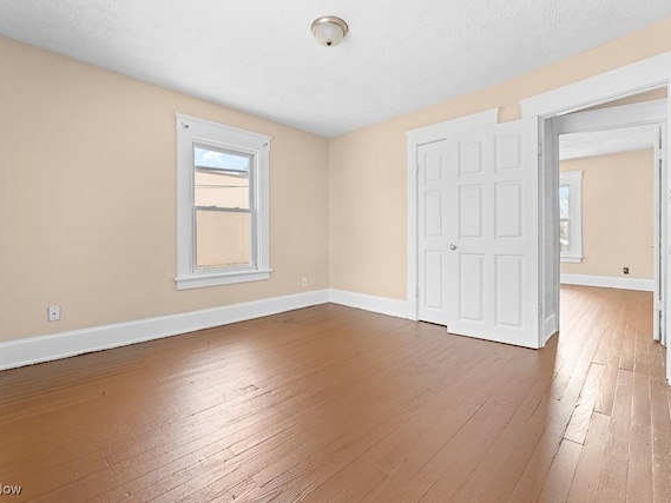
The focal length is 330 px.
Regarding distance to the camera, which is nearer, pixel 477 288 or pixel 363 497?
pixel 363 497

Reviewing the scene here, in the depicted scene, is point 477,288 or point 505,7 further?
point 477,288

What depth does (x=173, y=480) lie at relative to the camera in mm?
1433

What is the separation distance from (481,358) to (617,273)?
5675 mm

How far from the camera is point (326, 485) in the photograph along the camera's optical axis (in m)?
1.41

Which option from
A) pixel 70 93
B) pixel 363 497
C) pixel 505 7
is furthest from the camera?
pixel 70 93

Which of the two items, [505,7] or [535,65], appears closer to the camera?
[505,7]

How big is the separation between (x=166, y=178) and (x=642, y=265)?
26.8 feet

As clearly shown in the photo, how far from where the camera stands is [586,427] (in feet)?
6.05

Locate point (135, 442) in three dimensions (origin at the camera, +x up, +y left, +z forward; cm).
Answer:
(-99, 104, 170)

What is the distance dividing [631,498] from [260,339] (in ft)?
9.45

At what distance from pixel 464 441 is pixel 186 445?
1.43 metres

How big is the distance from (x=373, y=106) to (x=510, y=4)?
1900 mm

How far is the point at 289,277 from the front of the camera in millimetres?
4797

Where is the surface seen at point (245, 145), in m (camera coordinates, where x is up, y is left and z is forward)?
(1.36, 1.15, 4.21)

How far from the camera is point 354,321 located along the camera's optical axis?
417cm

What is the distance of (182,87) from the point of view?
11.4 feet

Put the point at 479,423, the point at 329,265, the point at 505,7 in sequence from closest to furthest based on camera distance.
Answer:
1. the point at 479,423
2. the point at 505,7
3. the point at 329,265

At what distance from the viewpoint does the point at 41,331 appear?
9.10ft

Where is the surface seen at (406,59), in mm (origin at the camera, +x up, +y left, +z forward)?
(1725, -634, 2963)

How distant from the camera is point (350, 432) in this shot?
70.6 inches

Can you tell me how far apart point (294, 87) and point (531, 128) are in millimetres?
2395

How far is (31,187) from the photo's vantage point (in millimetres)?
2718
